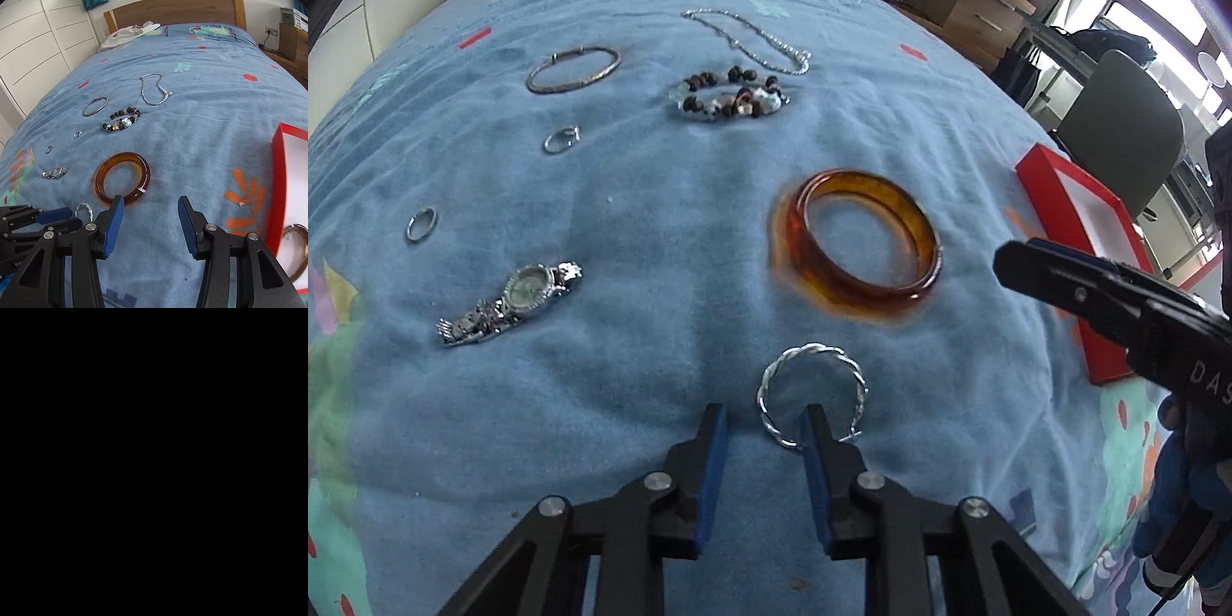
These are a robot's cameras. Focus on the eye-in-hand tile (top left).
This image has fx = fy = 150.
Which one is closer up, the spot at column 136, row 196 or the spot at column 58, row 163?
the spot at column 136, row 196
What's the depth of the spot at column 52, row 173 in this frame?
approximately 22.7 centimetres
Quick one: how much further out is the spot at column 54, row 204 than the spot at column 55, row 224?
approximately 5.6 centimetres
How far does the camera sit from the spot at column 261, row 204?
approximately 12.4 centimetres
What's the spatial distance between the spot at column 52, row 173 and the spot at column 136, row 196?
approximately 18.5 centimetres
